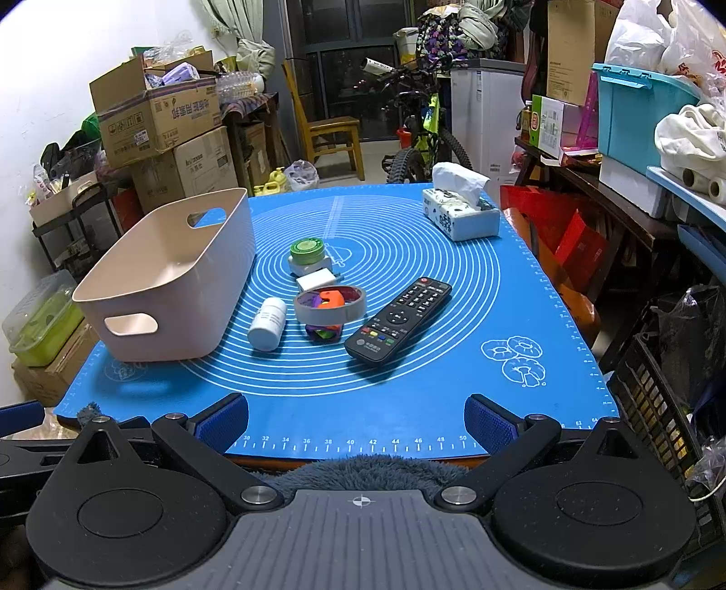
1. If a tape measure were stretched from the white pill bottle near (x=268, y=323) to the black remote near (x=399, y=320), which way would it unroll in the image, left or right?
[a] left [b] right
b
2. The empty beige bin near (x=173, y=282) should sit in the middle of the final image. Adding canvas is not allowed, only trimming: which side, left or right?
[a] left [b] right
b
